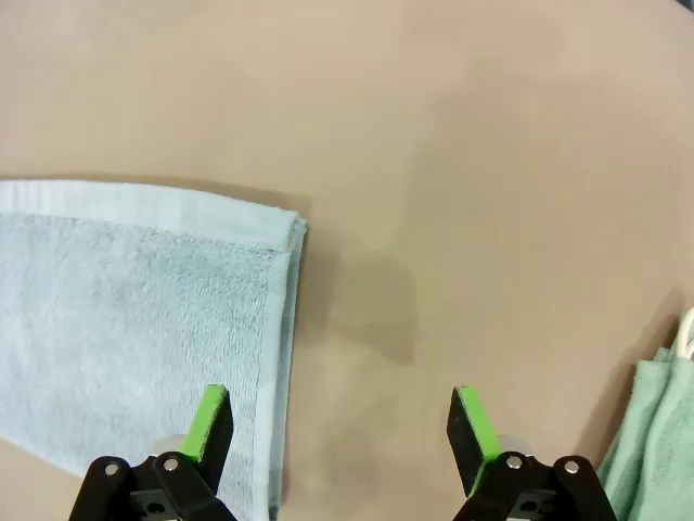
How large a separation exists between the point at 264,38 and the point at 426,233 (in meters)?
0.11

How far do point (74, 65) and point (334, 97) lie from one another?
149 mm

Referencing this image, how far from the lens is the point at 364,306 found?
171 mm

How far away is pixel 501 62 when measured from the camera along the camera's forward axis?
0.488ft

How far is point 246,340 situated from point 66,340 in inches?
4.57

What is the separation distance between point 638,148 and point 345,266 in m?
0.16

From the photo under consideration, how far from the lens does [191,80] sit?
0.16 meters

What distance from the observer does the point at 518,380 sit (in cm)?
17.4

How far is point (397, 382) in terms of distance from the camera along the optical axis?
0.18 metres

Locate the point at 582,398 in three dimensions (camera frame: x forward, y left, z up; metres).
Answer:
(0.174, -0.123, -0.068)

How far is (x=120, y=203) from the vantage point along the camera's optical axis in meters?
0.17

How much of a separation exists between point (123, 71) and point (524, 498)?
234mm

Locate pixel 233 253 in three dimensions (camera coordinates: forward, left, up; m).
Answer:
(0.168, 0.051, 0.007)

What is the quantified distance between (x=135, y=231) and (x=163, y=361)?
0.07 meters

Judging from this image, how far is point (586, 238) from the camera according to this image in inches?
6.30

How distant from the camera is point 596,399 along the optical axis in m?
0.17

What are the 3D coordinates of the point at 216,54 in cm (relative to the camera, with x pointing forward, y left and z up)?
(15.4, 6.0, 9.8)

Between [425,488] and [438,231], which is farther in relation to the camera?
[425,488]

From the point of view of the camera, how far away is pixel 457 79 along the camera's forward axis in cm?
15.2

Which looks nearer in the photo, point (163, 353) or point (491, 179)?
point (491, 179)
